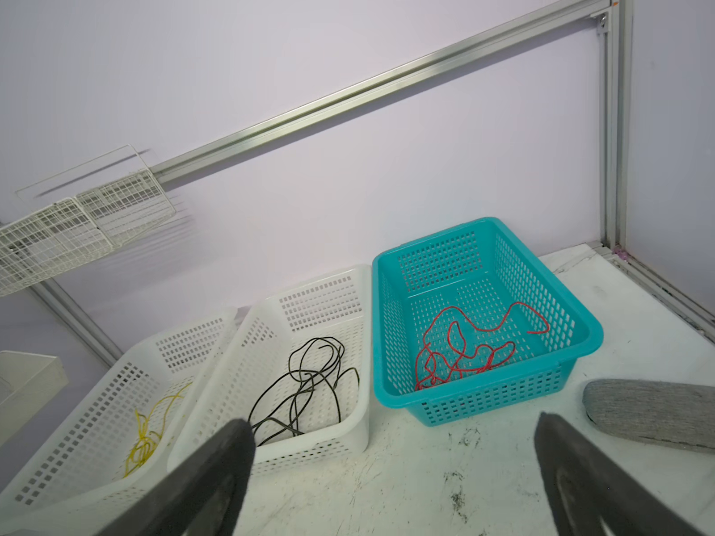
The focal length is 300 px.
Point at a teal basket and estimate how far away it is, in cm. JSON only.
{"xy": [472, 269], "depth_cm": 63.4}
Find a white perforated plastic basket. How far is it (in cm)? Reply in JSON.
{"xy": [69, 508], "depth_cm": 36.6}
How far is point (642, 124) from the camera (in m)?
0.48
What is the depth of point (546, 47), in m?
0.48
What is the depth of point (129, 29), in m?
0.46
